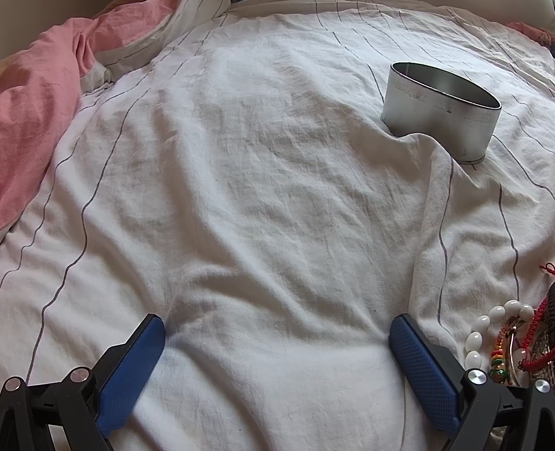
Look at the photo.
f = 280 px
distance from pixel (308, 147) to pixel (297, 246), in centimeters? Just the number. 7.0
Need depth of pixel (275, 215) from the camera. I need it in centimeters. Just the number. 13.2
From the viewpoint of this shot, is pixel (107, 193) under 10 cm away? No.
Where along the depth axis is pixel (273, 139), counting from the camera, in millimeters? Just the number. 168
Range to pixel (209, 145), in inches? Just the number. 6.7
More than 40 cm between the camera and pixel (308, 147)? No.
